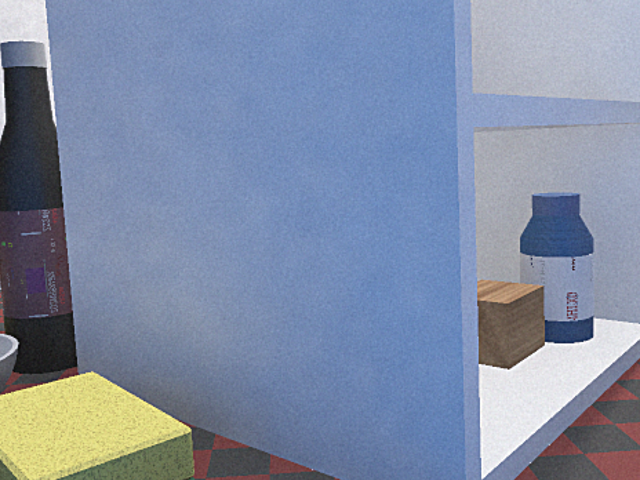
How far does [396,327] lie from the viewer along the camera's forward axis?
0.896 ft

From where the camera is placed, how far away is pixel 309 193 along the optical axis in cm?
29.3

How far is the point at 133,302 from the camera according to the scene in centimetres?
39.1

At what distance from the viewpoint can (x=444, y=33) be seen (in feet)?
0.791

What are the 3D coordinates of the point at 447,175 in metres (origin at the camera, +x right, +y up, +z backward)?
(0.047, 0.024, -0.249)

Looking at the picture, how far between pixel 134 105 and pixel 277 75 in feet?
0.358

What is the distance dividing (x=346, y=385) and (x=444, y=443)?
49mm

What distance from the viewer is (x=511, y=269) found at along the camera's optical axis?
1.759ft

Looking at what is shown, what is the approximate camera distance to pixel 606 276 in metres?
0.490

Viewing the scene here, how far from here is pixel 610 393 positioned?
39.0 cm

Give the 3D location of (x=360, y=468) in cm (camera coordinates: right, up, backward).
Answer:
(1.8, -10.0, -29.6)

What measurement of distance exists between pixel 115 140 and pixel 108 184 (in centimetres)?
2.8

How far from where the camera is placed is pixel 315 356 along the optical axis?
0.304m

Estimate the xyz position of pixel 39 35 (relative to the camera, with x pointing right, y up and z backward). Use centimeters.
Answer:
(-108.5, 79.2, -253.4)

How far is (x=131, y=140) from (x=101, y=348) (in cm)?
13.8

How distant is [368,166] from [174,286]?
0.481 ft

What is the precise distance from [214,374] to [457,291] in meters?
0.154

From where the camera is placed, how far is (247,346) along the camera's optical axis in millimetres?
332
